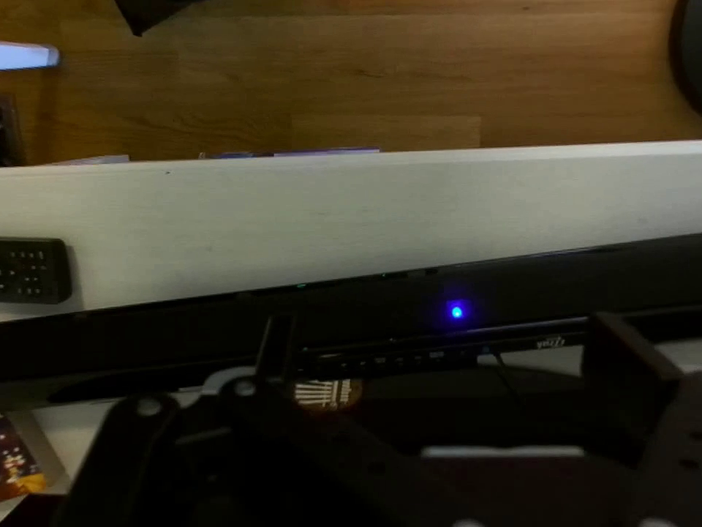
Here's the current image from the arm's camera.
the white cabinet seen at (178, 219) depth: 44.3 cm
greater camera distance (the surface at (26, 233), the surface at (9, 117)): the surface at (9, 117)
sensor-to-surface at (584, 70) distance: 94.7 cm
lens-to-surface at (594, 66) distance: 94.4 cm
distant one of the surface at (308, 126), the surface at (322, 391): the surface at (308, 126)
the surface at (252, 64) range from camera: 100.7 cm
